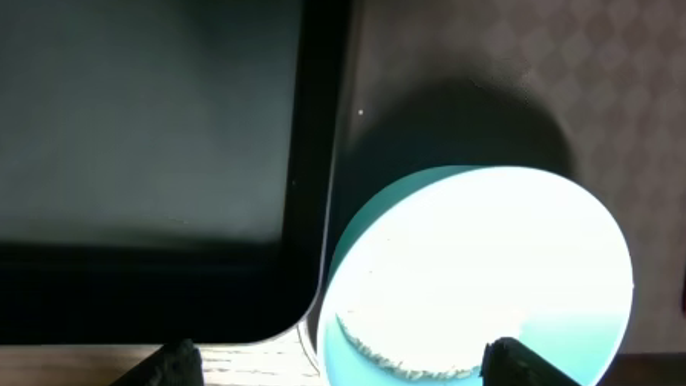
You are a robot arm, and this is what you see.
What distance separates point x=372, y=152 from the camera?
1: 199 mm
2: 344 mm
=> 1
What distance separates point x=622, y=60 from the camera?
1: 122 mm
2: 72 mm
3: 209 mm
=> 3
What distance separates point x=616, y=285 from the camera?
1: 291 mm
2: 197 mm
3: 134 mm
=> 2
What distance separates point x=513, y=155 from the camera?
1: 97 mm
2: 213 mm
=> 2
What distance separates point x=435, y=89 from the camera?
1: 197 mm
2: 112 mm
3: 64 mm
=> 1
